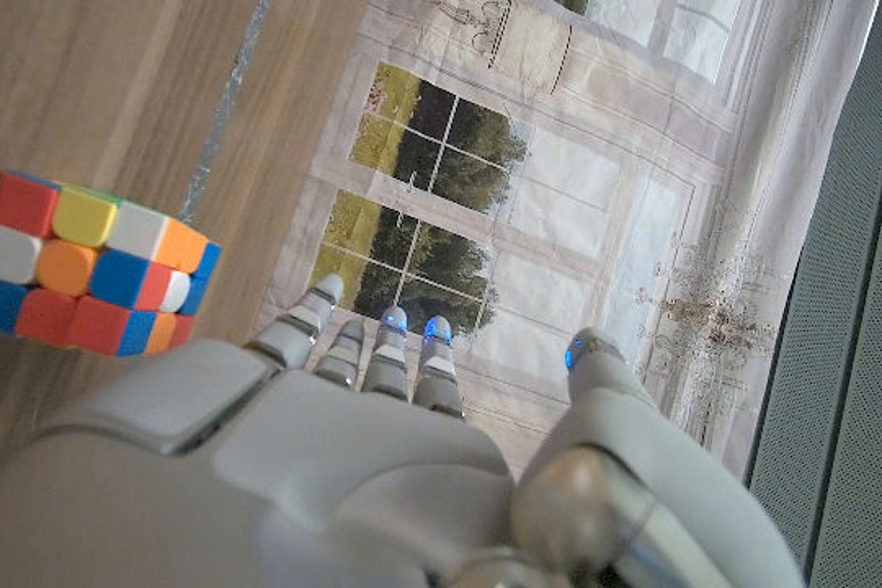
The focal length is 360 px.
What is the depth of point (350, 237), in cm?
53.1
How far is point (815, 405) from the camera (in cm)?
114.7
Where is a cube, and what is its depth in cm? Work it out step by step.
Pixel: (85, 267)
Edge pixels: (57, 290), (72, 244)
Apparent span = √((72 - 57)² + (290 - 244)²) = 48 px
Physical span ≈ 1.7 cm
Distance = focal length · physical span / apparent span = 360 · 1.7 / 48 = 12.8 cm
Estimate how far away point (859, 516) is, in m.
0.983
